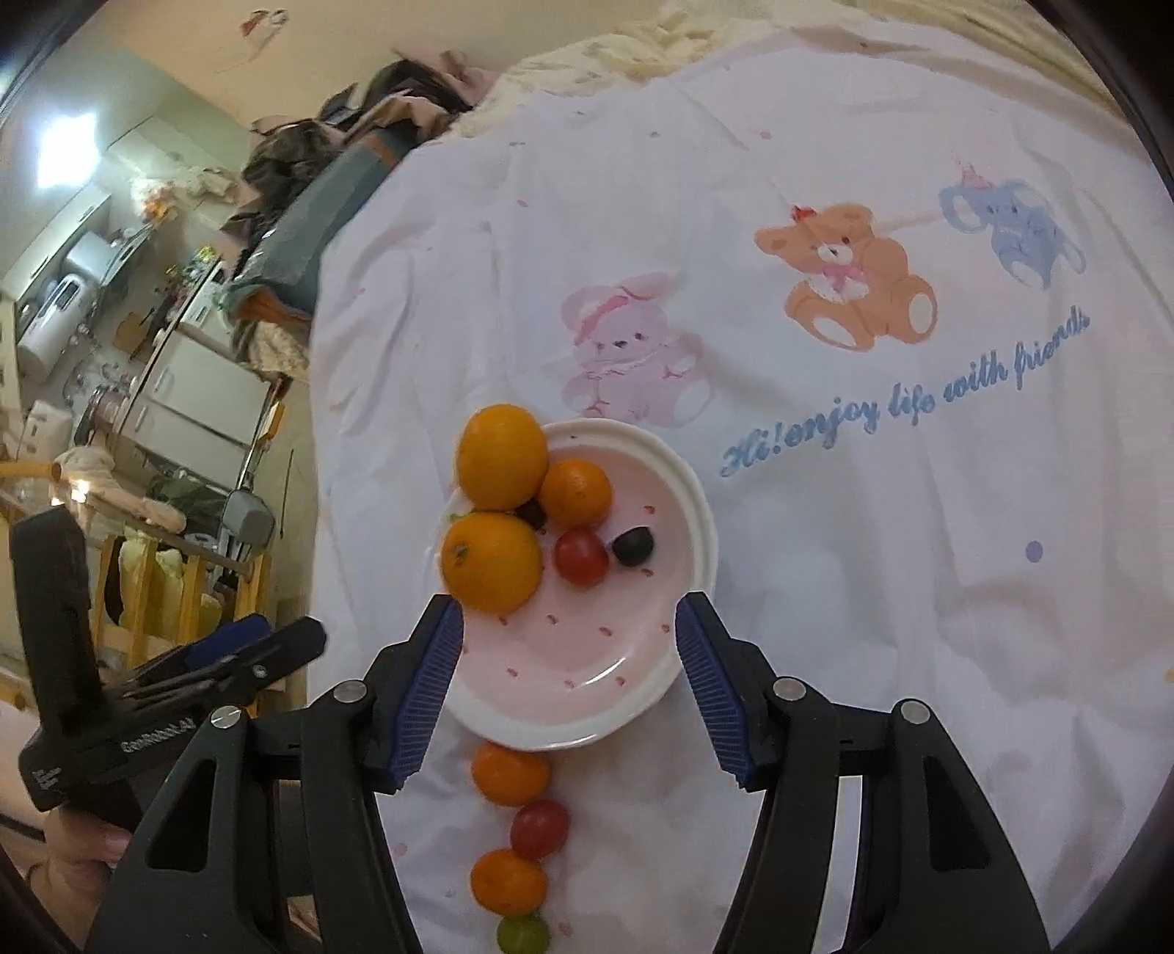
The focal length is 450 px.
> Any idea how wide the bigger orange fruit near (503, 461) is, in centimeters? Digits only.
5.5
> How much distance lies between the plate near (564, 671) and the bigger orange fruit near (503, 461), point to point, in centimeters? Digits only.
12.4
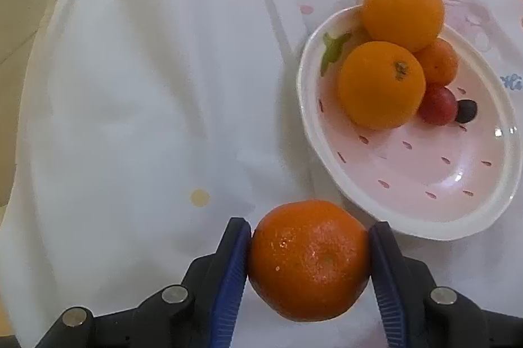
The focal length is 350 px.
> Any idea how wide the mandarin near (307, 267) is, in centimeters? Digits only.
3.8
